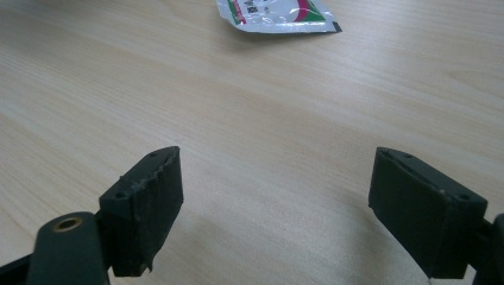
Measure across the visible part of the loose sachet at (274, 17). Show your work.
True size ≈ 8.2 cm
Edges: (221, 17), (333, 17)
Size in pixels = 333 − 221 = 112 px
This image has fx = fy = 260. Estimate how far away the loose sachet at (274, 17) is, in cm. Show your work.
Depth = focal length × true size ÷ size in pixels = 260 × 8.2 ÷ 112 = 19.0 cm
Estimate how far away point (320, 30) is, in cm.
17.9
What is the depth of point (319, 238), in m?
0.106
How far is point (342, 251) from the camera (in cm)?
10.2
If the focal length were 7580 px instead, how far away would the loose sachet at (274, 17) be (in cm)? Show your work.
Depth = focal length × true size ÷ size in pixels = 7580 × 8.2 ÷ 112 = 555.0 cm
